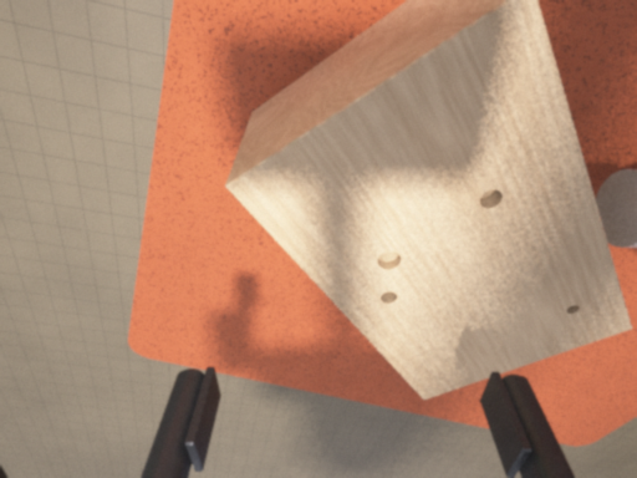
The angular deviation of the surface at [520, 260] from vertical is 90 deg.
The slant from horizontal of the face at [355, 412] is 0 deg.
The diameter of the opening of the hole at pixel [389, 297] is 6 mm.
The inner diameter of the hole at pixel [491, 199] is 6 mm.
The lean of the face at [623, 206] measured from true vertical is 0 deg.
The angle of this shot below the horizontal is 53 deg.
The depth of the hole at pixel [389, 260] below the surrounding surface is 4 mm.
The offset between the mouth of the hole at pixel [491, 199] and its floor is 6 mm.
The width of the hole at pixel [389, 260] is 8 mm.
